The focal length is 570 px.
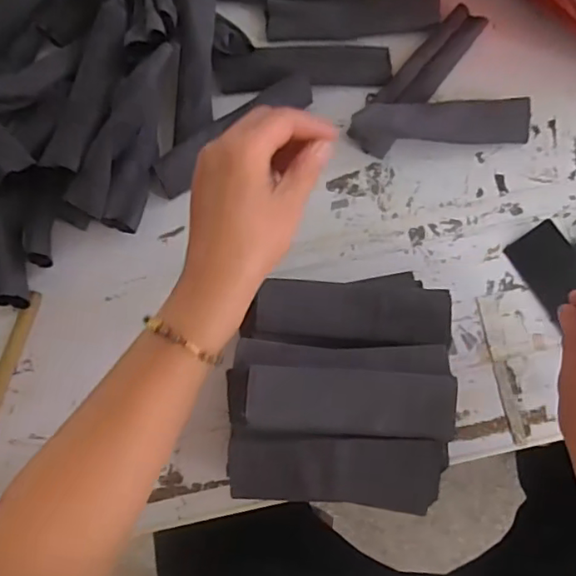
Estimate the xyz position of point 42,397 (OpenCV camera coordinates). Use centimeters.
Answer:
(-21.0, 9.8, 50.1)

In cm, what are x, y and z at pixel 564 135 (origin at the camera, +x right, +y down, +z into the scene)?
(23.9, -12.8, 49.8)

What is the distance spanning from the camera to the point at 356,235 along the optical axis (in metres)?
0.50

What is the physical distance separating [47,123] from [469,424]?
429 millimetres

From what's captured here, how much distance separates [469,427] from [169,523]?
0.845 feet

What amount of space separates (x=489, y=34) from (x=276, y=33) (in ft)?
0.62

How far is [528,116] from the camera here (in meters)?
0.49

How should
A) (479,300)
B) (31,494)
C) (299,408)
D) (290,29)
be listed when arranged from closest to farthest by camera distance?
(31,494) < (299,408) < (479,300) < (290,29)

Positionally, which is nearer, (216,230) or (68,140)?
(216,230)

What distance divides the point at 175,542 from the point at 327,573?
0.17m

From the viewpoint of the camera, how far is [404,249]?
1.611 feet

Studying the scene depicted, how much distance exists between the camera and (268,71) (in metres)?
0.54

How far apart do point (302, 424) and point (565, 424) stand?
180mm

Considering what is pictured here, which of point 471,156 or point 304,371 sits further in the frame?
point 471,156

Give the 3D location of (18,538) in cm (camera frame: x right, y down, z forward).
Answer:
(-14.7, 13.9, 30.8)

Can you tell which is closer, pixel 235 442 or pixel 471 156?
pixel 235 442

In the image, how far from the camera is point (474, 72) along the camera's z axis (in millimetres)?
525

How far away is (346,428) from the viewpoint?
401 millimetres

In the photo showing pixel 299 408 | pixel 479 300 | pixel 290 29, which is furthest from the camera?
pixel 290 29

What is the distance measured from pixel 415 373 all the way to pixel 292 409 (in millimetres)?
93

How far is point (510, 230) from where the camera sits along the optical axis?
0.48m

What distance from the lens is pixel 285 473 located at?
1.328 feet

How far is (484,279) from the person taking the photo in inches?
18.76
